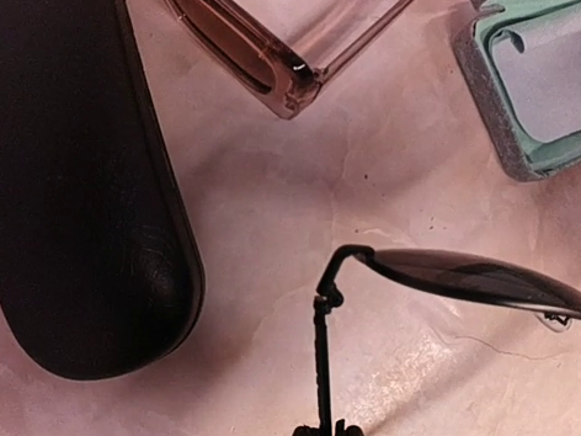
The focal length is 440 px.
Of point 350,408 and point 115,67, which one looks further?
point 350,408

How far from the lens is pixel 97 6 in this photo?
0.106m

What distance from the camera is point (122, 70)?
0.106 m

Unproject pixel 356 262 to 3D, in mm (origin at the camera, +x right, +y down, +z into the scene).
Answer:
(22, 15, 146)

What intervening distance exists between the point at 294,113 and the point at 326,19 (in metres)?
0.045

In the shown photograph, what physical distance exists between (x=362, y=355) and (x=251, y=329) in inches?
1.55

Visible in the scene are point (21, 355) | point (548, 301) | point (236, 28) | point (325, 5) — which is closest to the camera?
point (548, 301)

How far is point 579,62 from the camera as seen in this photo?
0.163 meters

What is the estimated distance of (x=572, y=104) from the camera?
0.160m

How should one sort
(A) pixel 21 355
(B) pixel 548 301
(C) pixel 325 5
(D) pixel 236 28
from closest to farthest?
(B) pixel 548 301, (D) pixel 236 28, (A) pixel 21 355, (C) pixel 325 5

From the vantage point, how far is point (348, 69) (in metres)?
0.150

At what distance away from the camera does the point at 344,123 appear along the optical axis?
148mm

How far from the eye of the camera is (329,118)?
0.147 metres

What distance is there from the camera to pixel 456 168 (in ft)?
0.503

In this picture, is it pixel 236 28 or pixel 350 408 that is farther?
pixel 350 408

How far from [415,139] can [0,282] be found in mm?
143

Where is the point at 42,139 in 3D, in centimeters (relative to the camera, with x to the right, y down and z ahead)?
(-6.7, -2.1, 10.3)

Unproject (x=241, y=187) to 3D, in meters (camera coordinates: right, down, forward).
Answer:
(-0.016, -0.010, 0.142)

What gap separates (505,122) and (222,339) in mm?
125

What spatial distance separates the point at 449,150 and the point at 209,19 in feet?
0.317

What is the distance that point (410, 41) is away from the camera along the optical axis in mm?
154

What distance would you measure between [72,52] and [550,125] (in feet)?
0.579

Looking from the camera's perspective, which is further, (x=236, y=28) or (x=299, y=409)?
(x=299, y=409)
